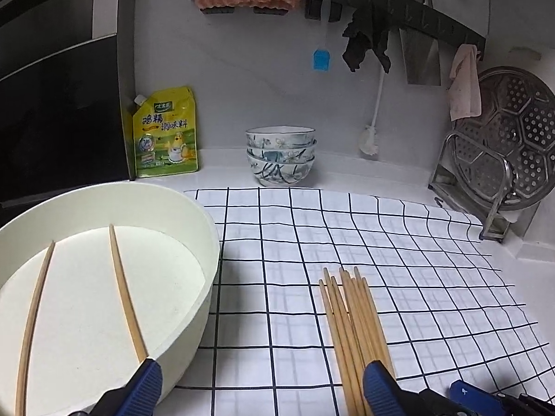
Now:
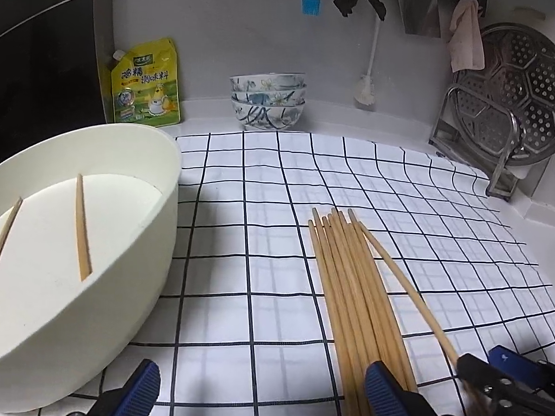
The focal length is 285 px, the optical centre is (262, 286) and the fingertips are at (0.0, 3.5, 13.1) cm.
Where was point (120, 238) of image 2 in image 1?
[160, 295]
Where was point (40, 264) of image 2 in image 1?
[85, 313]
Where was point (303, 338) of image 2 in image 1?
[315, 383]
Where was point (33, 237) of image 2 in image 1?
[73, 284]
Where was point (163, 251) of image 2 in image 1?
[206, 315]
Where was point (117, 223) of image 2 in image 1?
[154, 280]
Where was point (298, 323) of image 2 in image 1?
[311, 371]
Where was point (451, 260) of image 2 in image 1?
[441, 309]
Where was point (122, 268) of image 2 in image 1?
[181, 339]
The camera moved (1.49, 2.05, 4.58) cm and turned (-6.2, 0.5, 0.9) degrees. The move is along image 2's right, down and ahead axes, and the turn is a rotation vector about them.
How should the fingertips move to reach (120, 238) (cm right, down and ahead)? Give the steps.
Same point in image 1: (160, 295)
Lens distortion: too large to triangulate
Estimated depth ≈ 19.9 cm
Right of the camera ≈ -11.1 cm
Down from the camera ≈ -3.7 cm
Offset = (right, down, depth) − fingertips = (-11.1, -3.7, 19.9) − (0.0, 3.5, 13.1) = (-11.1, -7.2, 6.8) cm
Would the fingertips close on that exact spot? no
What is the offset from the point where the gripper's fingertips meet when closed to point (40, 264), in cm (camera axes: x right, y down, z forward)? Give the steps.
Same point in image 1: (85, 313)
Lens distortion: too large to triangulate
Estimated depth ≈ 17.7 cm
Right of the camera ≈ -17.9 cm
Down from the camera ≈ -1.7 cm
Offset = (right, down, depth) − fingertips = (-17.9, -1.7, 17.7) − (0.0, 3.5, 13.1) = (-17.9, -5.2, 4.6) cm
Would the fingertips close on that exact spot? no
